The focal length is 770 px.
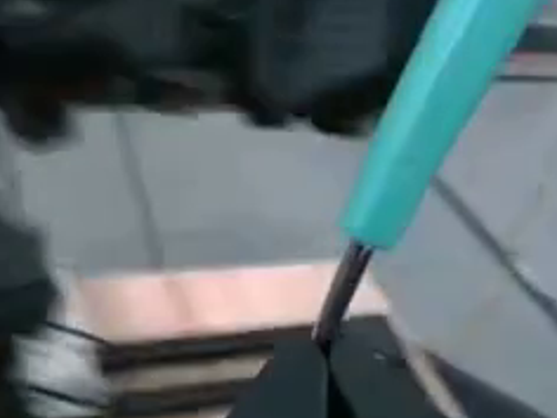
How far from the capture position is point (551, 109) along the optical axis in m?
3.441

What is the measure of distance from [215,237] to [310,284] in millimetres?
1425

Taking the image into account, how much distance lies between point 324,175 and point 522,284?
0.730 meters

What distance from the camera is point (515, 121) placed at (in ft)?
10.734

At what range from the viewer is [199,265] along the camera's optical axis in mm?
2089

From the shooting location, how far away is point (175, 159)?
2506mm

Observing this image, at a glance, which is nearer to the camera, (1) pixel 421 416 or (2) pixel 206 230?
(1) pixel 421 416

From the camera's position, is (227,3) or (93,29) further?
(93,29)

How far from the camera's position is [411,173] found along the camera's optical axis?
0.104m

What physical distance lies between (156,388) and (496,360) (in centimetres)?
157.1

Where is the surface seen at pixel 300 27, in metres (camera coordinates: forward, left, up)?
(0.266, -0.007, 0.062)

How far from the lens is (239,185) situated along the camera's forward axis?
245.4 centimetres

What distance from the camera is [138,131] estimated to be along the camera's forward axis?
2593mm

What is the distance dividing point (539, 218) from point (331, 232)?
2.634 ft

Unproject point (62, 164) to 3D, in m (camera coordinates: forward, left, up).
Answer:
(2.344, 0.669, 0.137)

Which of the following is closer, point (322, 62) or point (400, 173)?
point (400, 173)

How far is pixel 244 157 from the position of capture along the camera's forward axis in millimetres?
2609

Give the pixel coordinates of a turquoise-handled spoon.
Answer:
(499,12)
